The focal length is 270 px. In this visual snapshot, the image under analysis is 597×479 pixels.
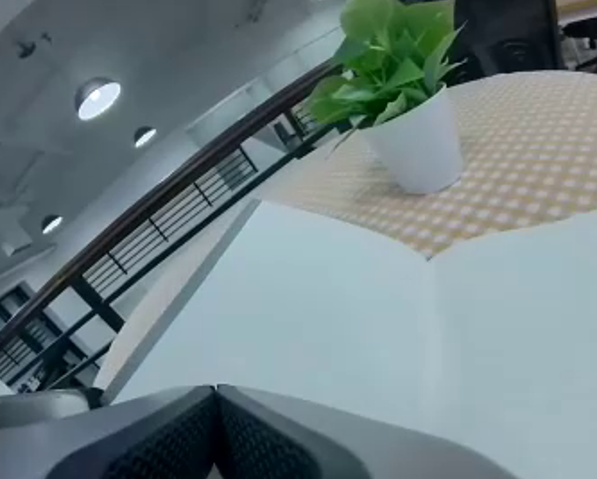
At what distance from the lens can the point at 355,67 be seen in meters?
0.278

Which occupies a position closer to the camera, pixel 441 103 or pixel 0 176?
pixel 441 103

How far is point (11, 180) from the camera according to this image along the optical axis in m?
2.758

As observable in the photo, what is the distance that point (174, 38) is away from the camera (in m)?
3.557

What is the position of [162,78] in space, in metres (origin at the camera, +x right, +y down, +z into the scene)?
(-2.216, -2.923, 3.965)

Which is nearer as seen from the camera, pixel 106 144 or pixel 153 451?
pixel 153 451

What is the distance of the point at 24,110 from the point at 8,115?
0.239 metres

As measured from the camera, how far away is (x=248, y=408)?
84 mm

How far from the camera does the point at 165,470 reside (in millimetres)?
61

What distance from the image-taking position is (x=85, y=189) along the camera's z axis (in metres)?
3.989

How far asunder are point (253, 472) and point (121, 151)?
17.874ft

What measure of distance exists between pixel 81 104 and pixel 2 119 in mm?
1741

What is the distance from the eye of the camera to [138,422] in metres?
0.062

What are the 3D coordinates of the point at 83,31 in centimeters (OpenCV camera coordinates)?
(-235.5, -262.8, 211.5)

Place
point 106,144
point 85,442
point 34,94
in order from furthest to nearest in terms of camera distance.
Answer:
point 106,144, point 34,94, point 85,442

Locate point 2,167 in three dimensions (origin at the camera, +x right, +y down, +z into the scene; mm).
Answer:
(-4312, -1210, 2439)

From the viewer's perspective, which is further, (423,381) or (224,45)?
(224,45)

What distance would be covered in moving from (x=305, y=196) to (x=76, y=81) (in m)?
4.236

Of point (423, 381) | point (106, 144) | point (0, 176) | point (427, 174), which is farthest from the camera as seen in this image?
point (106, 144)

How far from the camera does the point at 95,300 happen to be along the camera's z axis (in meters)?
0.922

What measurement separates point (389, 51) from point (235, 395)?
12.13 inches

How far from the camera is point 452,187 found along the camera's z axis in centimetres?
29.7

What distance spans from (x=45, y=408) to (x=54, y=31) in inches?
150.77
